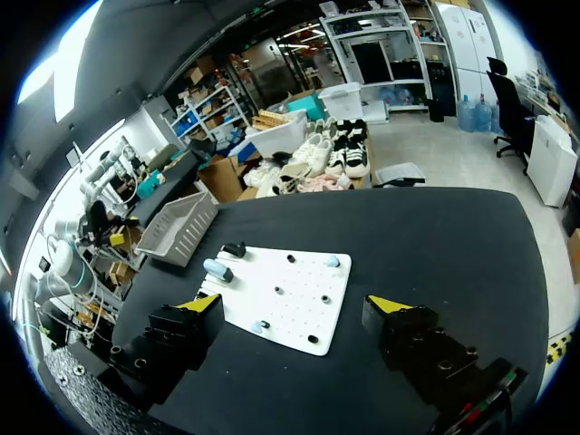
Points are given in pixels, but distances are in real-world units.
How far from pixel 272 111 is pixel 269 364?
170.5cm

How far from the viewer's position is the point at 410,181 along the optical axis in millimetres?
1095

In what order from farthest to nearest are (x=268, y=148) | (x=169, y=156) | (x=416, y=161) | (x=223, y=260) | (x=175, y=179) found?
(x=169, y=156)
(x=416, y=161)
(x=175, y=179)
(x=268, y=148)
(x=223, y=260)

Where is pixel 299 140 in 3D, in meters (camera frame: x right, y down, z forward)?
(0.036, -0.572, 1.159)

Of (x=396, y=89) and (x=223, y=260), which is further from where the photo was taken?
(x=396, y=89)

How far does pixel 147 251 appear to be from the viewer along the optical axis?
1.589 ft

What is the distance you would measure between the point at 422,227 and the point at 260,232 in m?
0.333

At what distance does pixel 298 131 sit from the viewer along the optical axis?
1.134 metres

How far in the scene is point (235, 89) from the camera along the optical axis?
264.9cm

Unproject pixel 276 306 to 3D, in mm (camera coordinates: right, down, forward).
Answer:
(-27, 124, 281)

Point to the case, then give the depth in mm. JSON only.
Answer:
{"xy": [218, 270], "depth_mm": 320}

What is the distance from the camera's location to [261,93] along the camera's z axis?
3.041 meters

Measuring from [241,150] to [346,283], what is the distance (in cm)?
219.6

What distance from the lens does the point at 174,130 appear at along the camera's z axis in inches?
156.71

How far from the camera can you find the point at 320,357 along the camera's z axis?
211mm

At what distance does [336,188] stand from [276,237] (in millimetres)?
394

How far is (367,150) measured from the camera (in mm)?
858

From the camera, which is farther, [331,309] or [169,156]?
[169,156]
